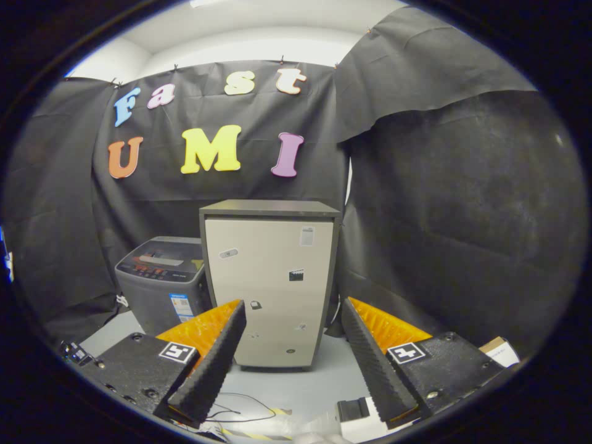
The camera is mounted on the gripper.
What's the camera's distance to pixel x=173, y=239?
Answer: approximately 0.777 m
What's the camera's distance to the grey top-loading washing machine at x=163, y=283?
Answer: approximately 0.452 m
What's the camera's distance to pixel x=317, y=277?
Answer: approximately 0.553 m
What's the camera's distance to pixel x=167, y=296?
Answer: approximately 0.454 m
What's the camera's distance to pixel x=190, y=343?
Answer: approximately 0.077 m
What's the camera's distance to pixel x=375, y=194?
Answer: approximately 0.845 m
